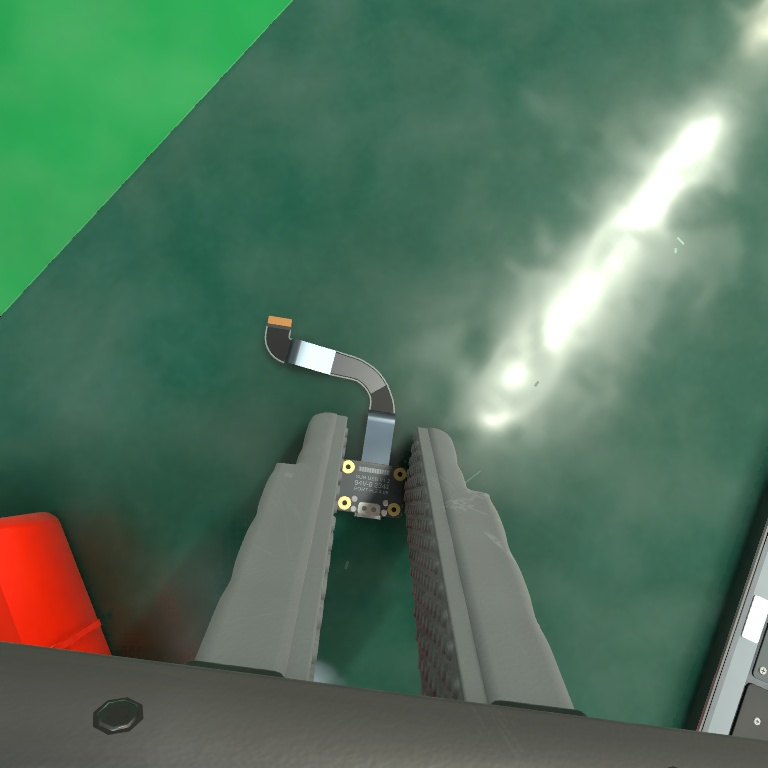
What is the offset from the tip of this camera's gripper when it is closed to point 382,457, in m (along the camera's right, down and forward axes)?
(0.002, 0.001, 0.002)

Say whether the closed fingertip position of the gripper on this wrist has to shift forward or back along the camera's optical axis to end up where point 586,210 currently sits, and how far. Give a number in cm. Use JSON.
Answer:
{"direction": "forward", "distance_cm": 2.1}

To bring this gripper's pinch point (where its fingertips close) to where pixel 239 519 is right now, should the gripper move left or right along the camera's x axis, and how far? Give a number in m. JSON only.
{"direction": "left", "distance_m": 0.043}

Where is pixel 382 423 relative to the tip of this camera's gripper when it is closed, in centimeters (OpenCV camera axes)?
(0.2, -1.0, 0.3)

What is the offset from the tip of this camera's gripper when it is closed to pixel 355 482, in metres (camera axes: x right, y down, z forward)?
(-0.007, 0.008, -0.001)

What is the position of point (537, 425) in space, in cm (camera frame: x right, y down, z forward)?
(5.1, 1.4, 21.7)

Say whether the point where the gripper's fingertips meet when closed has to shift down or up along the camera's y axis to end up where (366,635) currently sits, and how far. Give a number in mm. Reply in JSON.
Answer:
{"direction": "down", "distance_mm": 56}

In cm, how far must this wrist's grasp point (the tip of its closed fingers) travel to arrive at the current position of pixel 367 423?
1.1

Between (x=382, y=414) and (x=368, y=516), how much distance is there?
3.3 centimetres

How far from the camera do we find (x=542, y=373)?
21.9 centimetres

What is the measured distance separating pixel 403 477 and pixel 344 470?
19mm

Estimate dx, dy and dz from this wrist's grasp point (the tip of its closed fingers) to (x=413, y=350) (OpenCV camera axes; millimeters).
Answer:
(12, -34, 10)

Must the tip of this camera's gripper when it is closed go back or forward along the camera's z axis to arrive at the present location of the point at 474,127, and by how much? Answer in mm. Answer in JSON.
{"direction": "forward", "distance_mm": 22}

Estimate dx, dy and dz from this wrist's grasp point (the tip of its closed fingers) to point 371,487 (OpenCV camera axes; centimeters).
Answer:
(-0.2, 1.0, 0.0)

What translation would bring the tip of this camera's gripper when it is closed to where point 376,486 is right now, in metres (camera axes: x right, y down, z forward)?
(0.000, 0.010, 0.000)

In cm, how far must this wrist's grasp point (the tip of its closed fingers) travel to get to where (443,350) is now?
4.2

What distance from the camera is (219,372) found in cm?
21.2

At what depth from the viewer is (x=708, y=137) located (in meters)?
0.235

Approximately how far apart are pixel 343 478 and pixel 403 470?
19 millimetres

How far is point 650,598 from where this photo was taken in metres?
0.212
